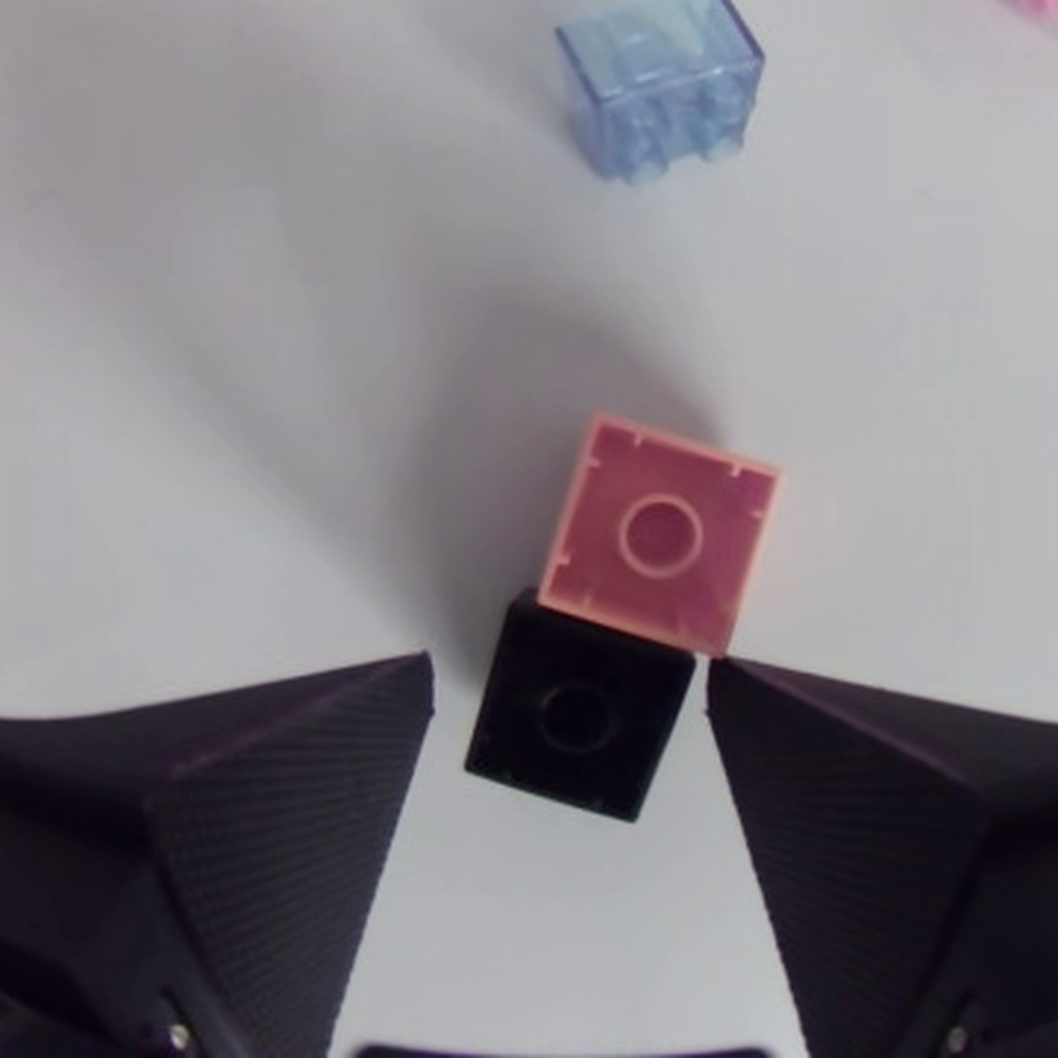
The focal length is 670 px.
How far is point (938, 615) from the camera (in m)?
0.122
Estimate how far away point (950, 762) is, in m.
0.051
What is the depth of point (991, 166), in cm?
11.7
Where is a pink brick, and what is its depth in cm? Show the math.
Pixel: (668, 498)
Edge pixels: (629, 633), (687, 441)
Size in pixels = √((687 − 629)² + (633 − 441)²) = 201 px
True size ≈ 3.2 cm
Distance = focal length × true size ÷ size in pixels = 670 × 3.2 ÷ 201 = 10.7 cm
